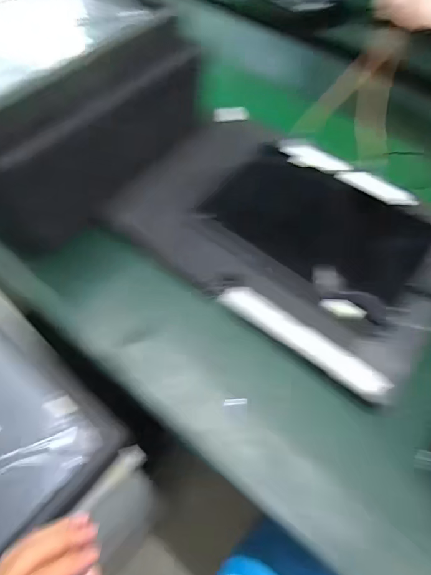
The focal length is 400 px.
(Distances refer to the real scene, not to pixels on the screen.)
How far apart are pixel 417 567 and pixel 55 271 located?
46.8 cm

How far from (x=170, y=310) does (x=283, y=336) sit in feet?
0.416

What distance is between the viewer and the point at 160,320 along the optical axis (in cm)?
43.8

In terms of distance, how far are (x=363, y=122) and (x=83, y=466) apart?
0.504m

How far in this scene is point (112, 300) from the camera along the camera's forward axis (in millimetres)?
445

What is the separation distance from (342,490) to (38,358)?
0.427 metres

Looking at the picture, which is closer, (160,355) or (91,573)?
(91,573)

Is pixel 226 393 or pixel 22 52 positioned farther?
pixel 22 52

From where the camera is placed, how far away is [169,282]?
458 millimetres

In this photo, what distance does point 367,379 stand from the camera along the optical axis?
1.227 ft

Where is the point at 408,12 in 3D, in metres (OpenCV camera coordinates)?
(0.311, -0.444, 0.646)

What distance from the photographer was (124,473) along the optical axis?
1.533 ft

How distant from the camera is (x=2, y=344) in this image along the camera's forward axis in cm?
54.3

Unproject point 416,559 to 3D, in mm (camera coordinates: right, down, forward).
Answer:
(181, 244, 360)

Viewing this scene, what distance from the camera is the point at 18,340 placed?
1.820ft

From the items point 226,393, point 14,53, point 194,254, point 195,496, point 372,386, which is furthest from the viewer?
point 195,496

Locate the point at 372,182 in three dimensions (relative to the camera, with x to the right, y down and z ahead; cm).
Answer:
(19.1, -12.7, 48.4)

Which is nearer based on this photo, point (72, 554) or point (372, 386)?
point (72, 554)

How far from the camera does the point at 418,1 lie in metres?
0.631

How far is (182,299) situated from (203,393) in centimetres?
10.6

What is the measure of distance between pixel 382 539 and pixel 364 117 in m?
0.455

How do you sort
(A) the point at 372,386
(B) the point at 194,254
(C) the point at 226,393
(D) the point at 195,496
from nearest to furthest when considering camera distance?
(A) the point at 372,386, (C) the point at 226,393, (B) the point at 194,254, (D) the point at 195,496

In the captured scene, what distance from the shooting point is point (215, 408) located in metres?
0.401
